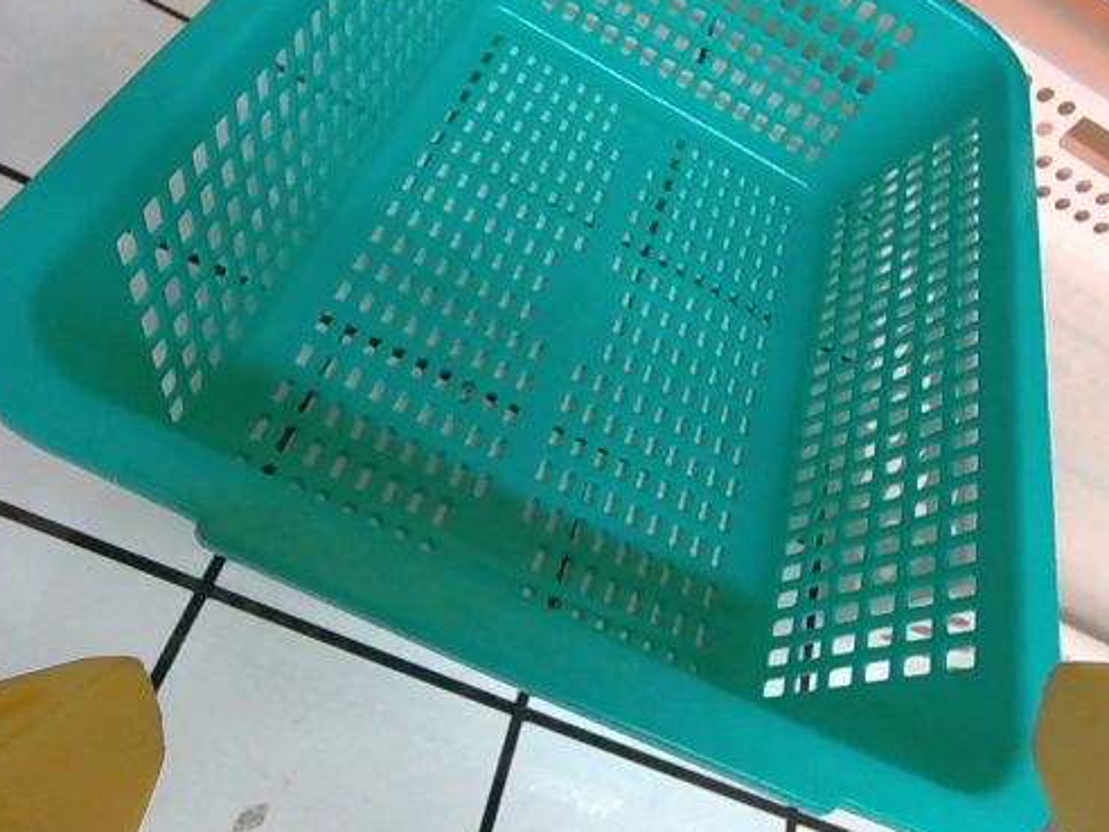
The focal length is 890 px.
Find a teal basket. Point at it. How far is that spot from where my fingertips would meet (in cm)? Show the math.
Where the fingertips would meet: at (597, 704), depth: about 9.4 cm
Teal basket: at (544, 285), depth: about 35.2 cm
Forward = object depth - fingertip depth = 35.2 - 9.4 = 25.8 cm
Right of the fingertips: about -1.7 cm
Down from the fingertips: about -7.1 cm
Distance = sqrt(forward^2 + right^2 + down^2) = sqrt(25.8^2 + (-1.7)^2 + (-7.1)^2) = 26.8 cm
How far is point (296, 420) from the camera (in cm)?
28.3
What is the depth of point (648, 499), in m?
0.324
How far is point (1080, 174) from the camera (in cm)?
50.0
